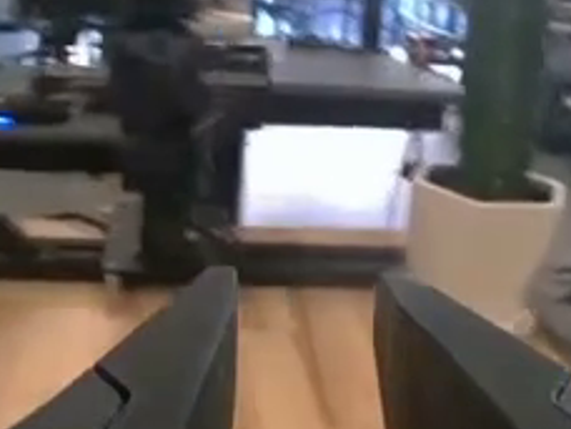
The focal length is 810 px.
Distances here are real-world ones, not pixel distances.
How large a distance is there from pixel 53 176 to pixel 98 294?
0.444 meters

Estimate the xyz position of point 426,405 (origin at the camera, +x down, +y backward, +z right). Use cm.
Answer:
(1.9, -8.6, 1.4)

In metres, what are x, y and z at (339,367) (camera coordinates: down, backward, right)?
(0.126, -0.690, 0.044)

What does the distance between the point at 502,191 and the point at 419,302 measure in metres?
0.659

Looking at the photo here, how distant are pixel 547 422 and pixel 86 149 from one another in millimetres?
1116

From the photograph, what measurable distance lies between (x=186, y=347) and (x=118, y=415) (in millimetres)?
15

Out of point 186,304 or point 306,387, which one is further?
point 306,387

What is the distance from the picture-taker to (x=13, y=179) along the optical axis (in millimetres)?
1120

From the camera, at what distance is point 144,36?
2.017 ft

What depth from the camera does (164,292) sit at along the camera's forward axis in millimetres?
798

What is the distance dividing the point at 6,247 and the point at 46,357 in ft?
0.602

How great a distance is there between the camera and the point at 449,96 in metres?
1.229

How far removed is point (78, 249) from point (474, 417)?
79.2 centimetres

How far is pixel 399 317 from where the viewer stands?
0.308 feet

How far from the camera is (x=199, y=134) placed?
2.533 feet

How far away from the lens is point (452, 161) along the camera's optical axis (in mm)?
786

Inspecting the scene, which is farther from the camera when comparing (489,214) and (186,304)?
(489,214)

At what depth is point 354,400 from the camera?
25.39 inches

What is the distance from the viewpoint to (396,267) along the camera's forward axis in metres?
0.864

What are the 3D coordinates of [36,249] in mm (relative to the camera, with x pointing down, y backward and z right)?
(34, -806, -251)
